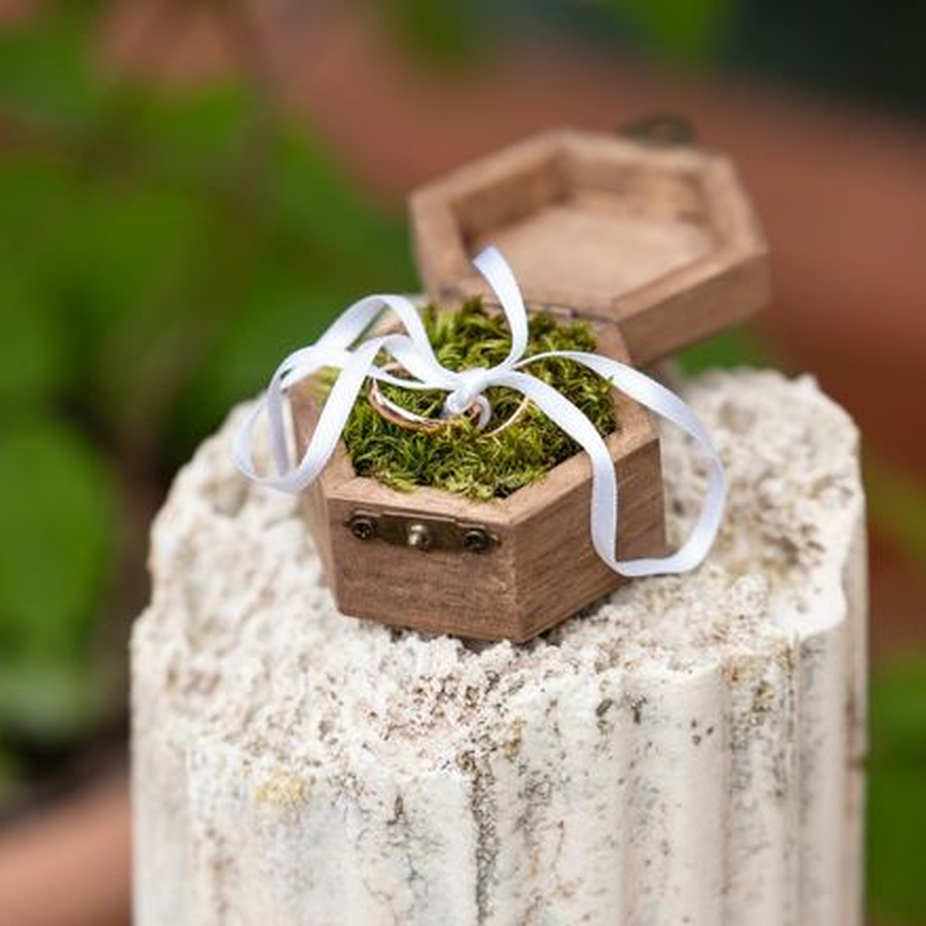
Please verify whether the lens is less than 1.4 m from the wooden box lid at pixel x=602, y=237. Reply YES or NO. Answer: YES
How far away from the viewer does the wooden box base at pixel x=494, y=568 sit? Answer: 0.618 m
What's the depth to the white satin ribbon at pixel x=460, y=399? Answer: 0.622 m
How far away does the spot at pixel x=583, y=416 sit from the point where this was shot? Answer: 0.618 m
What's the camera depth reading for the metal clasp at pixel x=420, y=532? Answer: 0.617 m
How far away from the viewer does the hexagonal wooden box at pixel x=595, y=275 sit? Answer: 0.690 m
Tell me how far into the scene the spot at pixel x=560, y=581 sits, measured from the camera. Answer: 0.627 m
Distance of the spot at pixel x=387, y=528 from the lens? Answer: 0.620 m
